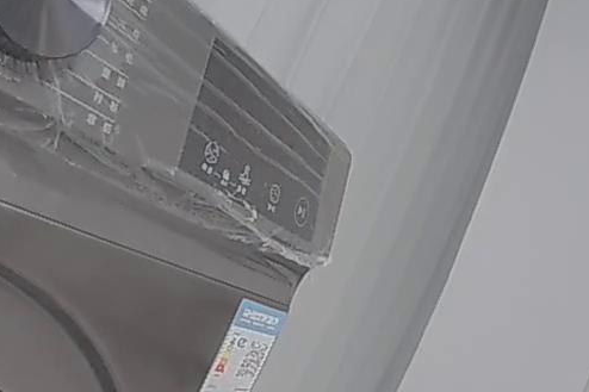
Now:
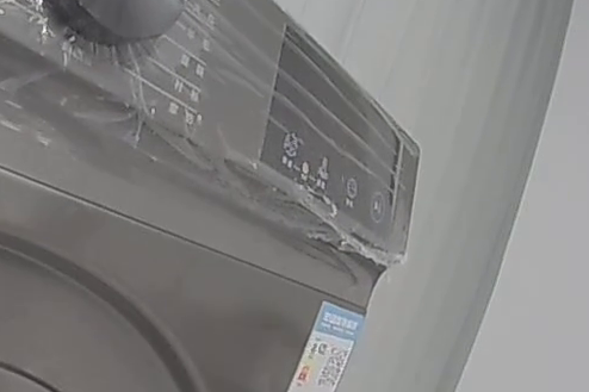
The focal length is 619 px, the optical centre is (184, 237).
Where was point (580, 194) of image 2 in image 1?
[537, 195]
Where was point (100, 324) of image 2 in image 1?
[18, 314]
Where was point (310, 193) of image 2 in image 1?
[229, 198]
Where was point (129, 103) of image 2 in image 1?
[48, 114]
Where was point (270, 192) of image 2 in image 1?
[188, 197]
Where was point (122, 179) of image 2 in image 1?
[40, 183]
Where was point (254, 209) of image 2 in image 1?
[173, 211]
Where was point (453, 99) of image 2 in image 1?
[416, 94]
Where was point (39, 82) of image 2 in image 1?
out of view
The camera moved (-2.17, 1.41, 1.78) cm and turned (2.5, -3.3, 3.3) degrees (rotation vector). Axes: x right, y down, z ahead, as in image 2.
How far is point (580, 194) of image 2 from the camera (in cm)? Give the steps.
Match in image 1: (537, 195)
Lens distortion: too large to triangulate
Estimated depth: about 220.3 cm
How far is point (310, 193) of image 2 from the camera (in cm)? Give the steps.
Match in image 1: (229, 198)
Lens distortion: small
Corrected for the turn = (229, 198) rotated by (-2.5, 3.3, -3.3) degrees = (263, 221)
Shift in x = 263 - 310 = -47 px
Pixels from centre = 263 - 184 = 79 px
Depth = (focal length * move right - pixels from centre * move ahead) / shift = (619 * (-2.17) - 79 * 1.78) / (-47) = (-1343.23 - 140.62) / (-47) = -1483.85 / (-47) = 31.6 cm
